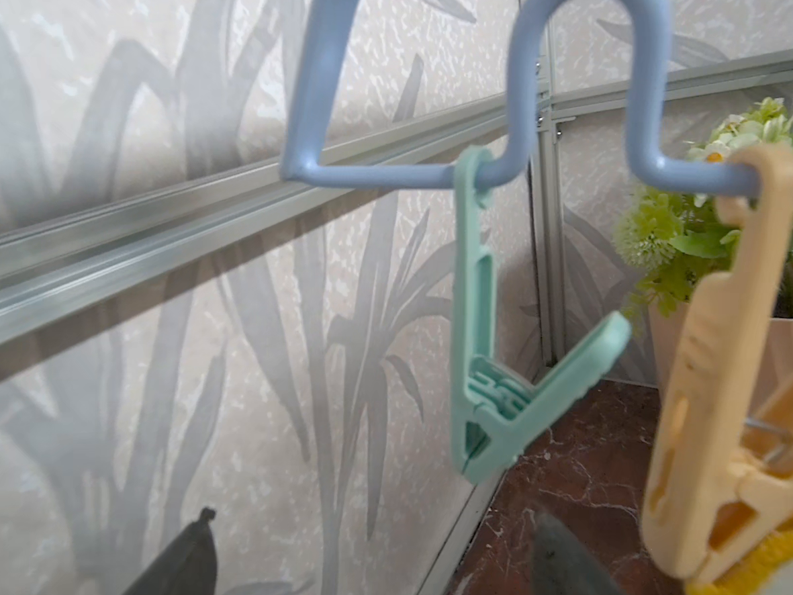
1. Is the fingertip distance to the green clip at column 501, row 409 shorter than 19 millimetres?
No.
